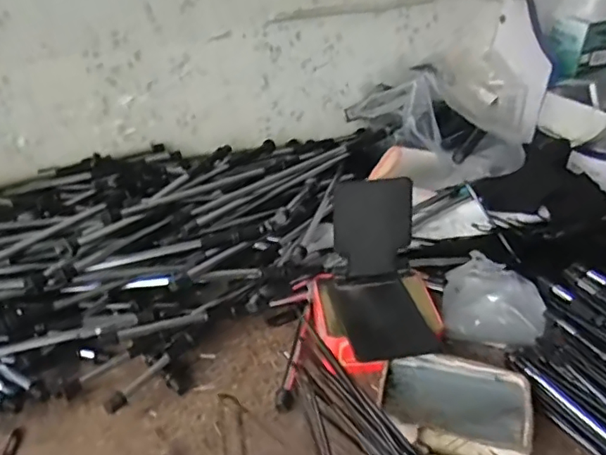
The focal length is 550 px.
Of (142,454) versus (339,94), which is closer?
(142,454)

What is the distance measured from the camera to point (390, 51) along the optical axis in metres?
0.847

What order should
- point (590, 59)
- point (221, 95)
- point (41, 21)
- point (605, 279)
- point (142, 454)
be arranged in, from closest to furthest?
point (142, 454) < point (605, 279) < point (41, 21) < point (221, 95) < point (590, 59)

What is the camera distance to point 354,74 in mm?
845

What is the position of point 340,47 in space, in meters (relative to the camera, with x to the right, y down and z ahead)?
(0.055, -0.265, 0.814)

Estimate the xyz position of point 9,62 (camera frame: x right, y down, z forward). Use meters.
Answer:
(-0.351, -0.197, 0.650)

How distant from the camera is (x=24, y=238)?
615mm

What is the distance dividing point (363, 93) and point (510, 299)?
410 millimetres

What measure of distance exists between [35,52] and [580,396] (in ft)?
2.285

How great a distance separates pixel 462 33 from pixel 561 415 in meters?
0.610

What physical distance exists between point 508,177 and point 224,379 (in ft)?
1.493

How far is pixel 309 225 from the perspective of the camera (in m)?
0.655

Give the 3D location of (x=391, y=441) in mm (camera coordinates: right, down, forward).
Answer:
(69, 166, 430)

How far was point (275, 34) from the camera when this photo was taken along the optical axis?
0.763m

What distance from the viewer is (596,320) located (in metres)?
0.544

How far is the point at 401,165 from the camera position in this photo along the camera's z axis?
780 millimetres

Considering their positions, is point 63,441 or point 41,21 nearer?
point 63,441

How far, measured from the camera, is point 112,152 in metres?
0.759

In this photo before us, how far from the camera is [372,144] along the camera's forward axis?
31.88 inches

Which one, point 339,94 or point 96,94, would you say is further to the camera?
point 339,94

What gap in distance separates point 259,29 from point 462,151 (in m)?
0.318

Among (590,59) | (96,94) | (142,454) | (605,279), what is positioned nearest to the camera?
(142,454)

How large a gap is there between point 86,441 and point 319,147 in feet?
1.729
